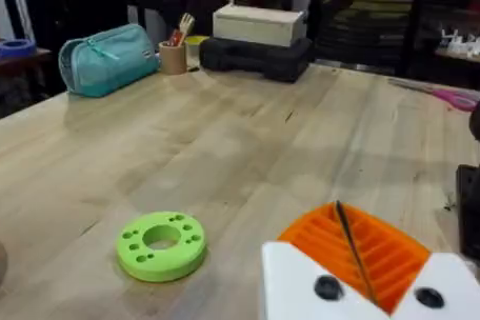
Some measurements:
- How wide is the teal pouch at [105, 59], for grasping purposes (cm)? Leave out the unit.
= 11.1
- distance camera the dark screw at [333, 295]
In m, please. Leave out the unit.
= 0.111
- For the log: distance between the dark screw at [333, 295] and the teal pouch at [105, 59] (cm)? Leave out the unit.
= 73.5
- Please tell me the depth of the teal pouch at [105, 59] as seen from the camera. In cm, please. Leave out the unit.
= 72.5
